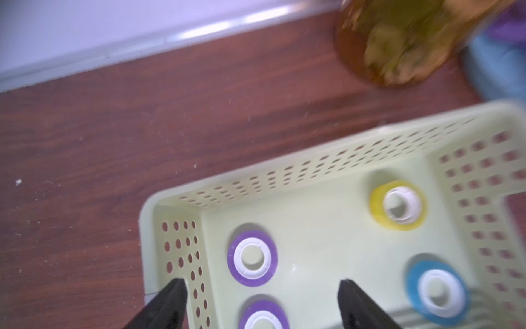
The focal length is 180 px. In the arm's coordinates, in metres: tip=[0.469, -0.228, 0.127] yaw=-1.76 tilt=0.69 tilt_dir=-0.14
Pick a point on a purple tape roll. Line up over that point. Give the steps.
Purple tape roll: pixel (251, 278)
Going straight down, the gripper lands at: (267, 248)
Error right in the image ≈ -0.017 m
Error up in the image ≈ -0.027 m
Image right, in the arm's axes = (cos(yaw), sin(yaw)) = (cos(-1.76), sin(-1.76)) = (-0.188, -0.982)
Image up, in the arm's axes = (-sin(yaw), cos(yaw)) = (0.982, -0.188)
Move = error right × image right + error up × image up = -0.017 × (-0.188, -0.982) + (-0.027) × (0.982, -0.188) = (-0.023, 0.022) m
Target = tip + move = (0.469, -0.228) + (-0.023, 0.022) = (0.446, -0.206) m
Length of the move = √((-0.023)² + 0.022²) = 0.032 m
Lined up before moving (within 0.02 m)? 0.032 ≥ 0.02, so no
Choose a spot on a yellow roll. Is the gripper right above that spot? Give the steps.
Yellow roll: pixel (400, 190)
Going straight down, the gripper lands at: (267, 248)
Error right in the image ≈ 0.144 m
Error up in the image ≈ 0.057 m
Image right, in the arm's axes = (cos(yaw), sin(yaw)) = (cos(-1.76), sin(-1.76)) = (-0.188, -0.982)
Image up, in the arm's axes = (-sin(yaw), cos(yaw)) = (0.982, -0.188)
Move = error right × image right + error up × image up = 0.144 × (-0.188, -0.982) + 0.057 × (0.982, -0.188) = (0.029, -0.152) m
Target = tip + move = (0.469, -0.228) + (0.029, -0.152) = (0.498, -0.380) m
Length of the move = √(0.029² + (-0.152)²) = 0.155 m
Lined up (within 0.02 m)? 0.155 ≥ 0.02, so no
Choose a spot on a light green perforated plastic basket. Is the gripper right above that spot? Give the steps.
Light green perforated plastic basket: pixel (457, 152)
Going straight down, the gripper lands at: (267, 248)
Error right in the image ≈ 0.195 m
Error up in the image ≈ 0.091 m
Image right, in the arm's axes = (cos(yaw), sin(yaw)) = (cos(-1.76), sin(-1.76)) = (-0.188, -0.982)
Image up, in the arm's axes = (-sin(yaw), cos(yaw)) = (0.982, -0.188)
Move = error right × image right + error up × image up = 0.195 × (-0.188, -0.982) + 0.091 × (0.982, -0.188) = (0.053, -0.209) m
Target = tip + move = (0.469, -0.228) + (0.053, -0.209) = (0.522, -0.437) m
Length of the move = √(0.053² + (-0.209)²) = 0.216 m
Lined up (within 0.02 m)? 0.216 ≥ 0.02, so no
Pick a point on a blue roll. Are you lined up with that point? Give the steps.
Blue roll: pixel (426, 271)
Going straight down, the gripper lands at: (267, 248)
Error right in the image ≈ 0.159 m
Error up in the image ≈ -0.019 m
Image right, in the arm's axes = (cos(yaw), sin(yaw)) = (cos(-1.76), sin(-1.76)) = (-0.188, -0.982)
Image up, in the arm's axes = (-sin(yaw), cos(yaw)) = (0.982, -0.188)
Move = error right × image right + error up × image up = 0.159 × (-0.188, -0.982) + (-0.019) × (0.982, -0.188) = (-0.049, -0.153) m
Target = tip + move = (0.469, -0.228) + (-0.049, -0.153) = (0.420, -0.381) m
Length of the move = √((-0.049)² + (-0.153)²) = 0.161 m
Lined up (within 0.02 m)? 0.161 ≥ 0.02, so no
